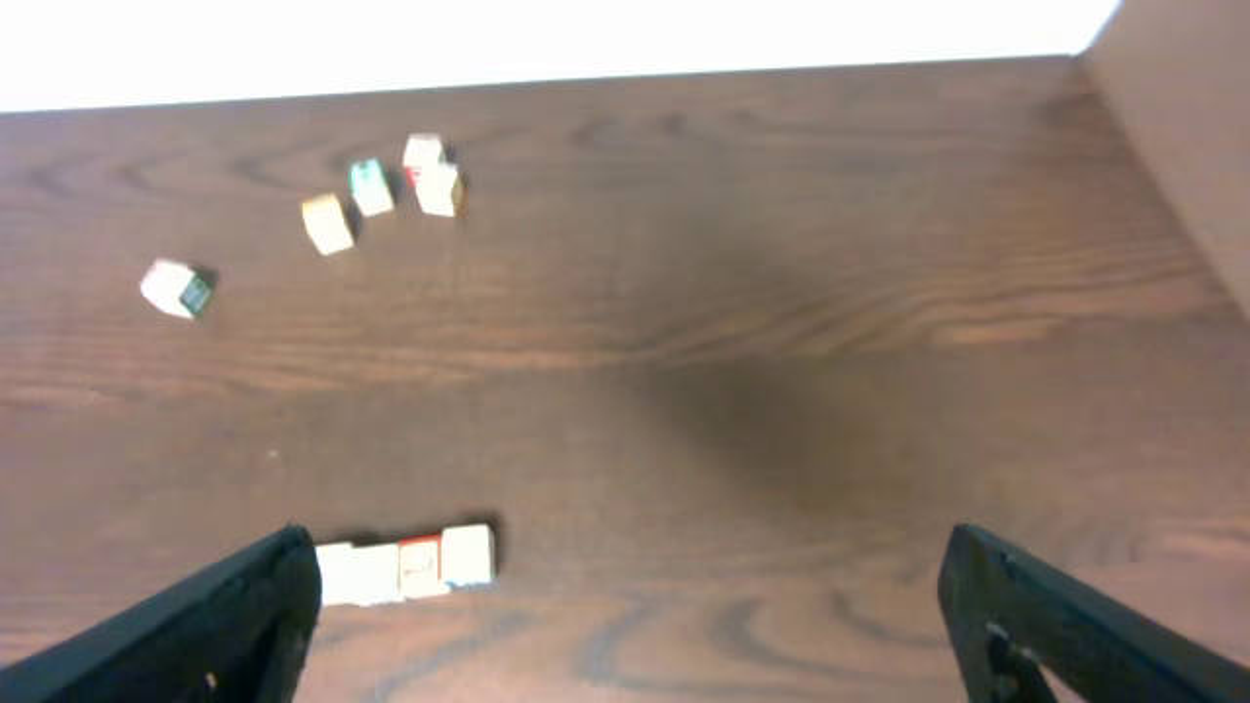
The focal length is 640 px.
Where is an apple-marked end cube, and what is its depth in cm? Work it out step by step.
Location: (372, 192)
Edges: (361, 163), (378, 213)
Span in the image = sqrt((378 - 361)**2 + (213 - 163)**2) = 53 px
Actual span ~ 4.7 cm
Depth = focal length * actual span / span in the image = 640 * 4.7 / 53 = 56.8 cm
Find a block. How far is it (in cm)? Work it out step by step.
Location: (176, 289)
Edges: (149, 271), (204, 308)
Span in the image = sqrt((204 - 149)**2 + (308 - 271)**2) = 66 px
Actual span ~ 5.3 cm
Depth = focal length * actual span / span in the image = 640 * 5.3 / 66 = 51.4 cm
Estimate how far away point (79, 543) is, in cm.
44.8
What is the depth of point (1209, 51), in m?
0.55
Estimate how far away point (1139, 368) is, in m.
0.51
